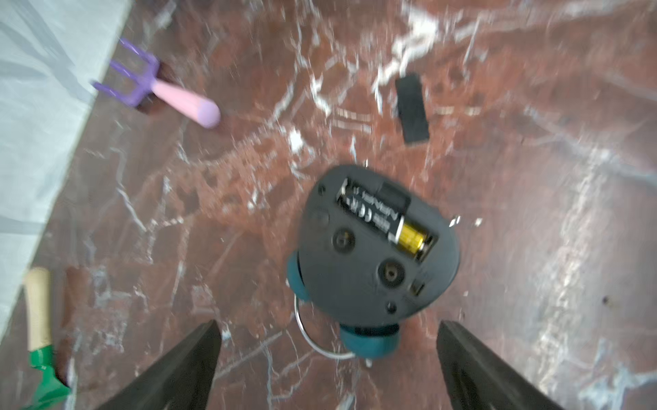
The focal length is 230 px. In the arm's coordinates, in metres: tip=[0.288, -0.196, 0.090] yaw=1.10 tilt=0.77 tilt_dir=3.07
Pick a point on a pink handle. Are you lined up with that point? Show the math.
Pink handle: pixel (192, 104)
Where the gripper would land if lowered straight down: (344, 319)
Gap right in the image: about -0.165 m
Gap up in the image: about 0.173 m
Image right, in the arm's axes = (cos(yaw), sin(yaw)) = (cos(1.10), sin(1.10)) = (0.454, 0.891)
Image up, in the arm's axes = (-sin(yaw), cos(yaw)) = (-0.891, 0.454)
Move = gap right * image right + gap up * image up = -0.165 * (0.454, 0.891) + 0.173 * (-0.891, 0.454) = (-0.229, -0.068) m
New position = tip + move = (0.288, -0.196) + (-0.229, -0.068) = (0.059, -0.264) m
Distance to move = sqrt((-0.229)^2 + (-0.068)^2) = 0.239 m
Lined up (within 0.02 m)? 0.239 >= 0.02, so no
